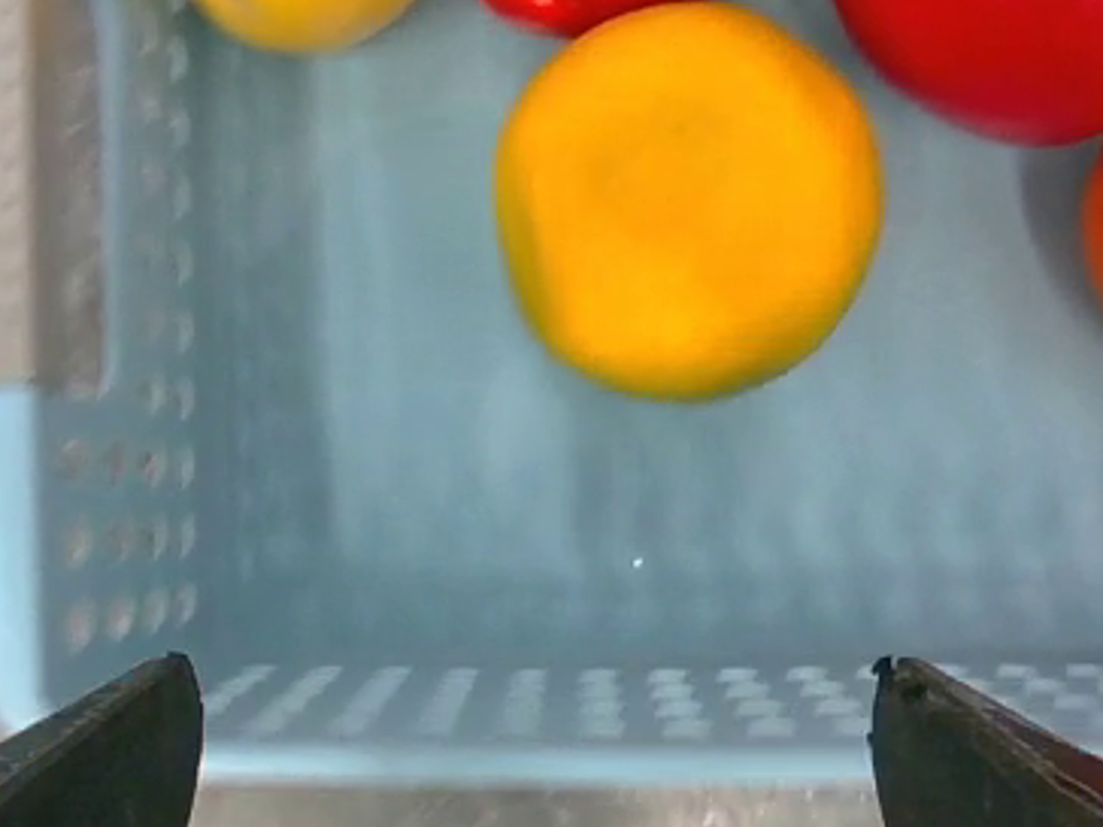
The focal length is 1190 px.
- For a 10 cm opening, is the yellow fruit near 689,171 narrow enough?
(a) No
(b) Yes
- (b) Yes
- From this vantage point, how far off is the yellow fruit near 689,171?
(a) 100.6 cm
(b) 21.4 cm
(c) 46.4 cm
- (b) 21.4 cm
